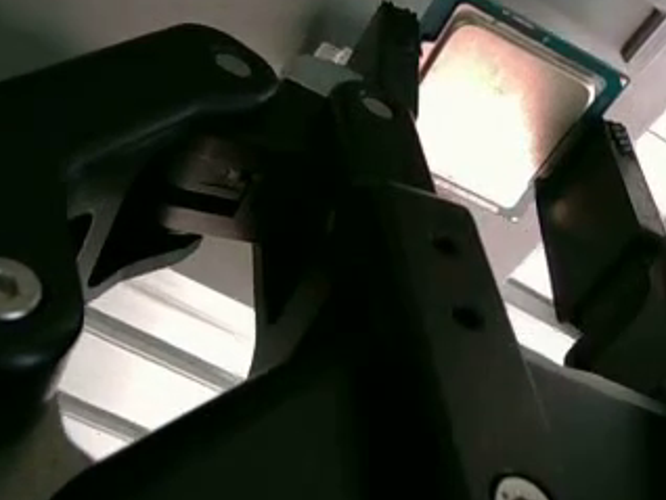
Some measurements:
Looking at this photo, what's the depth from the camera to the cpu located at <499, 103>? 5.6 in, roughly.
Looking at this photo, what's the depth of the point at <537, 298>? 9.1 in, roughly.
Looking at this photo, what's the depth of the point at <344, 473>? 2.8 in, roughly.
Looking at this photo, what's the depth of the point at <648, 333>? 4.3 in, roughly.
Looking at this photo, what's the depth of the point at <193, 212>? 4.3 in, roughly.
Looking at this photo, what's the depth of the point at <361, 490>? 2.8 in, roughly.
